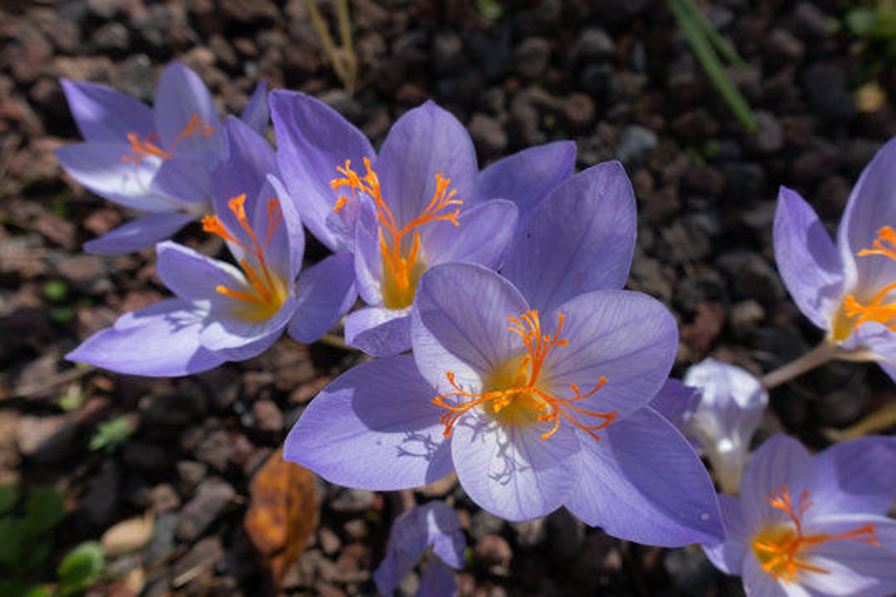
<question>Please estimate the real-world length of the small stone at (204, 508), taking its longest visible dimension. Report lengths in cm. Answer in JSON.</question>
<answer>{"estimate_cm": 1.7}</answer>
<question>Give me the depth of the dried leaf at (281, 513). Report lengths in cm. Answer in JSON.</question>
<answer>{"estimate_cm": 17.8}</answer>
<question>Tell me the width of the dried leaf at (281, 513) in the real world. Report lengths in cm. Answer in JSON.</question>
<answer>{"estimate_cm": 1.6}</answer>
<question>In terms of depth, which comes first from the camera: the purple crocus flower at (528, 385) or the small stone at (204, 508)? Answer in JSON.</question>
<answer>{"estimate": "purple crocus flower"}</answer>
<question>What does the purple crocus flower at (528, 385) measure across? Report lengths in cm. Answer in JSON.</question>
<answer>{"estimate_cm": 6.5}</answer>
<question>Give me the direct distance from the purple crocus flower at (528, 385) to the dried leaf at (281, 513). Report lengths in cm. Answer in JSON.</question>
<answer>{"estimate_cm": 7.7}</answer>
